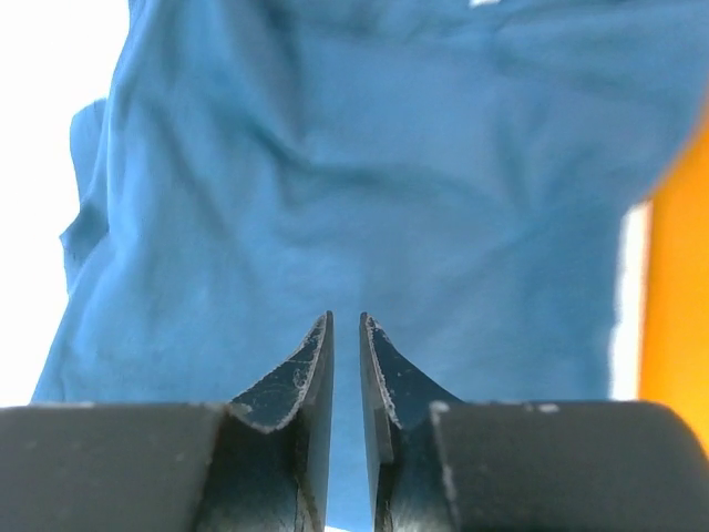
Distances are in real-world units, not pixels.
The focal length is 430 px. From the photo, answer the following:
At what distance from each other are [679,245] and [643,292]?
0.03 metres

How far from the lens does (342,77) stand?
7.78 inches

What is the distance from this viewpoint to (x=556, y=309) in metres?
0.21

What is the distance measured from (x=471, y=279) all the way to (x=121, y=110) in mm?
170

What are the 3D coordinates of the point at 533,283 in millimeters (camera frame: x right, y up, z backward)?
(87, -8, -208)

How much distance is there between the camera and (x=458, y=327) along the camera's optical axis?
0.21 meters

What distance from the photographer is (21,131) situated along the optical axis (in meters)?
0.19

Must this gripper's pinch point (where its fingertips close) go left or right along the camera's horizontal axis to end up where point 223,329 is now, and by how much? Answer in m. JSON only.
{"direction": "left", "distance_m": 0.055}

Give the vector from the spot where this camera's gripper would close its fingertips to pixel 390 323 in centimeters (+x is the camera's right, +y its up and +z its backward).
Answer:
(2.0, -0.6, -5.7)

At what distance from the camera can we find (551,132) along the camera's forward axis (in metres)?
0.20

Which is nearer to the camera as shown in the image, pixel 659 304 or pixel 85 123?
pixel 85 123

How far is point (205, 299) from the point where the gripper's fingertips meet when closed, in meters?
0.07

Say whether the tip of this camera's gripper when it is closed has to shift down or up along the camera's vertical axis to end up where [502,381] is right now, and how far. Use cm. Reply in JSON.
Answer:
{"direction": "down", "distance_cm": 3.5}

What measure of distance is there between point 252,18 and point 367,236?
0.345 ft

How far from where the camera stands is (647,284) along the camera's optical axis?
0.22 m

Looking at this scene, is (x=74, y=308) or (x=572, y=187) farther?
(x=572, y=187)

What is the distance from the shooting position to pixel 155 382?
18.3 cm

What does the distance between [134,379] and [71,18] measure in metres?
0.17

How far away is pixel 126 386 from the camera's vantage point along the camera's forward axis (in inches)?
7.14

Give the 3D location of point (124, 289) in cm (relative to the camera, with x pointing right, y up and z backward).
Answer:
(-9.4, -0.9, -17.8)

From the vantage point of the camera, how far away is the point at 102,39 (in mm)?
197

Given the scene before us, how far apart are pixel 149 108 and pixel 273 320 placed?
4.08 inches

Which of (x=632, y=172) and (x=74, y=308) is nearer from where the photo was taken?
(x=74, y=308)

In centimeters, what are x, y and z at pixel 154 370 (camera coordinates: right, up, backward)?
(-8.4, -4.4, -18.3)

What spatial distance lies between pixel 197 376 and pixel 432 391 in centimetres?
13.2
